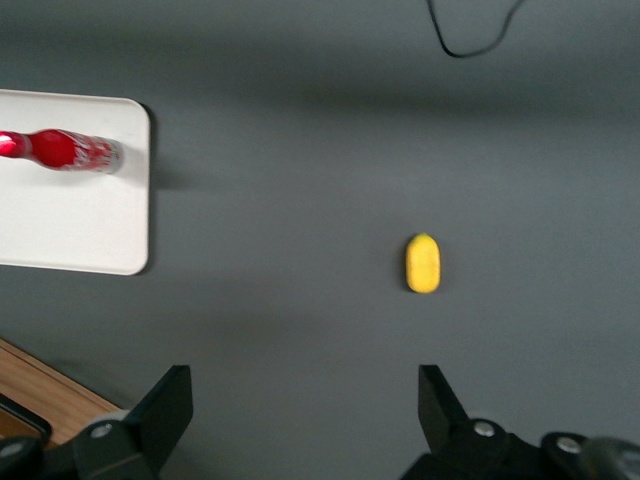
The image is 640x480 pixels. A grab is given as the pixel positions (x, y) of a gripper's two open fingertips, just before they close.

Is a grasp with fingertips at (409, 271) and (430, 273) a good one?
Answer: No

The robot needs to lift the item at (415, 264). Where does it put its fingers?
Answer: [[398, 262], [442, 262]]

